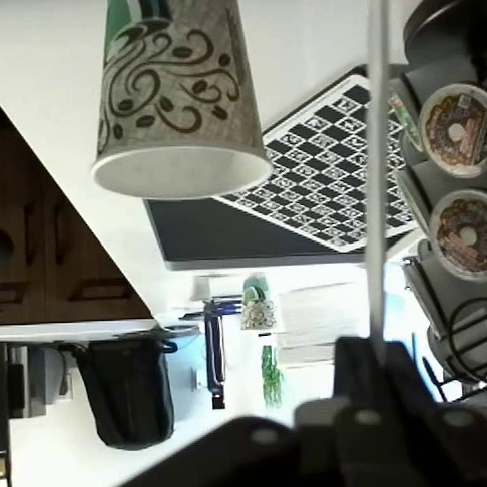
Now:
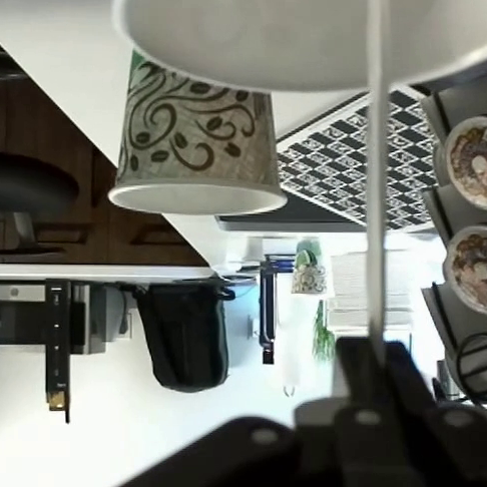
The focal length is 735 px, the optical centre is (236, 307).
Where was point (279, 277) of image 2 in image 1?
[224, 319]
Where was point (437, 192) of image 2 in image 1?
[412, 171]
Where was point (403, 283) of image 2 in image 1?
[348, 315]
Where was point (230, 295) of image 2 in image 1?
[173, 347]
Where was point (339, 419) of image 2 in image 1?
on the gripper
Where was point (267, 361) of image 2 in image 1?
[217, 406]
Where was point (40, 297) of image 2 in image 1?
out of view
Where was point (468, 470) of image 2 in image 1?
on the gripper
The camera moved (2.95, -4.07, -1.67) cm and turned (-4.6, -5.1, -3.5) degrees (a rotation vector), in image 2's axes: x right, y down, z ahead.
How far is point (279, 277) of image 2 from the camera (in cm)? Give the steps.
In image 1: (224, 319)
Lens distortion: small
Corrected for the turn = (224, 319) rotated by (4.6, 5.1, 3.5) degrees = (291, 261)
Shift in y = 261 - 277 = -16 px
Pixels from centre = 261 - 307 = -46 px
Depth = (focal length * move down - pixels from centre * move ahead) / shift = (735 * (-4.07) - (-46) * (-1.67)) / (-16) = (-2991.45 - 76.82) / (-16) = -3068.27 / (-16) = 191.8 cm
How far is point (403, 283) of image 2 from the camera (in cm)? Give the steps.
In image 1: (348, 315)
Lens distortion: small
Corrected for the turn = (348, 315) rotated by (4.6, 5.1, 3.5) degrees = (417, 265)
Shift in y = 265 - 283 = -18 px
Pixels from centre = 265 - 307 = -42 px
Depth = (focal length * move down - pixels from centre * move ahead) / shift = (735 * (-4.07) - (-42) * (-1.67)) / (-18) = (-2991.45 - 70.14) / (-18) = -3061.59 / (-18) = 170.1 cm
